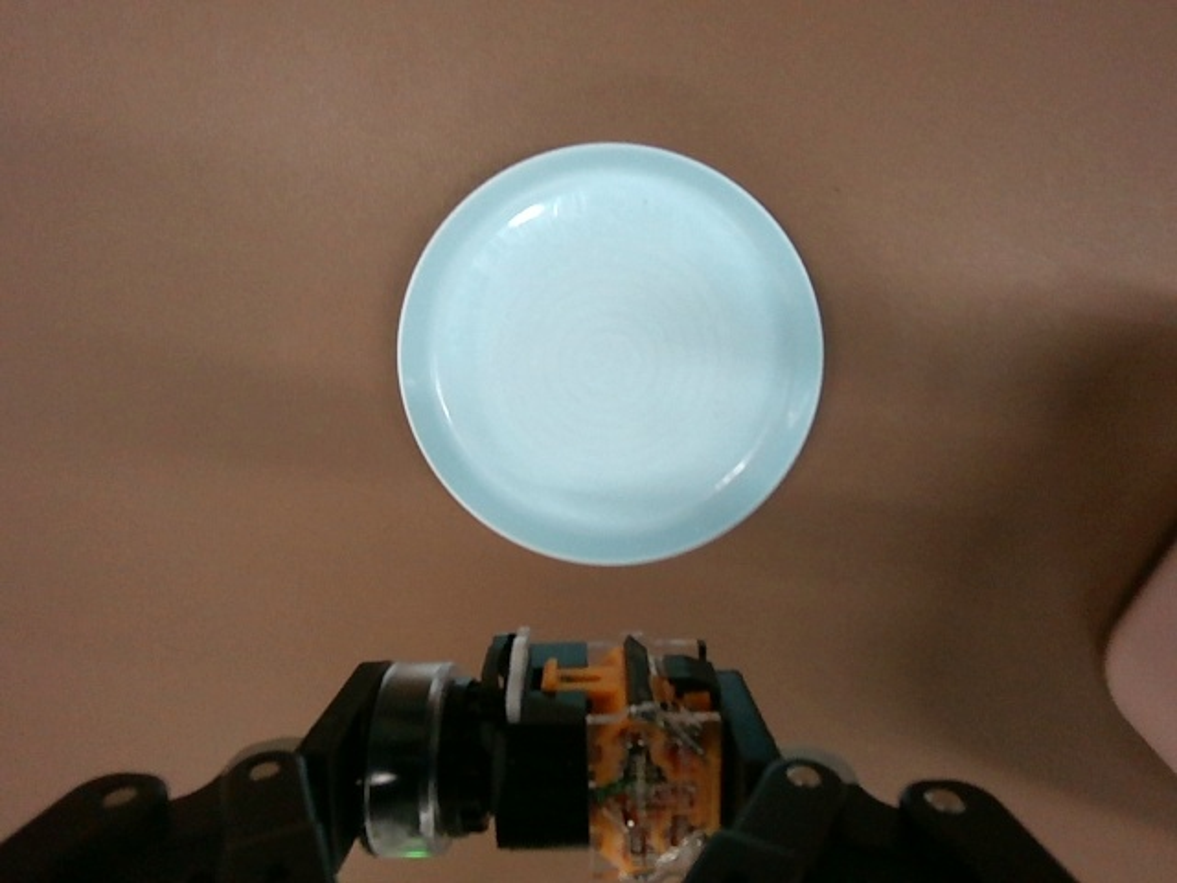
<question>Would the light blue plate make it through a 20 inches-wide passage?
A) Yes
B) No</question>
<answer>A</answer>
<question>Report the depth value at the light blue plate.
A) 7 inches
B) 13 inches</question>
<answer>B</answer>
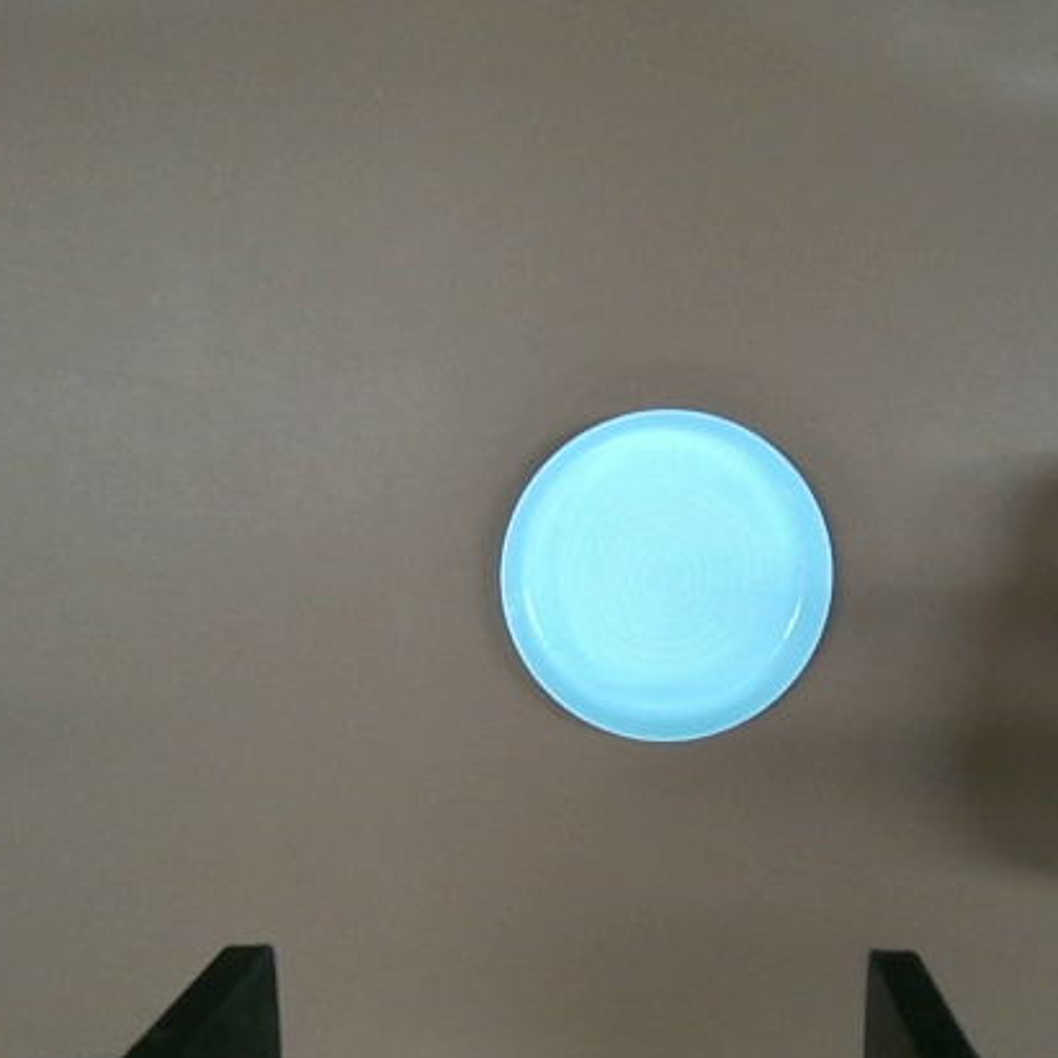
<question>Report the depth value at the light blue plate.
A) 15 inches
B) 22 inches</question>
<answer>B</answer>
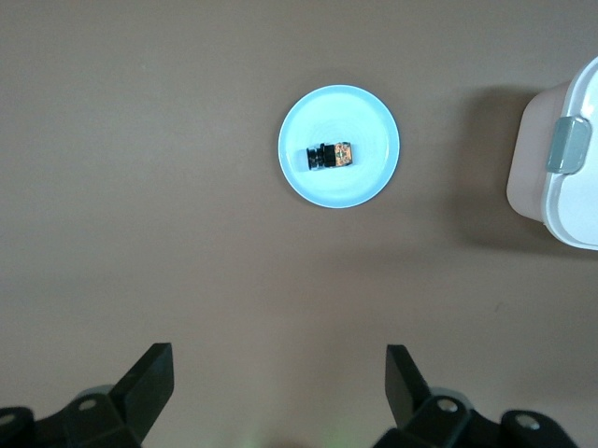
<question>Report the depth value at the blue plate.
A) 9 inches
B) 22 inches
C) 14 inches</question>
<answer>B</answer>
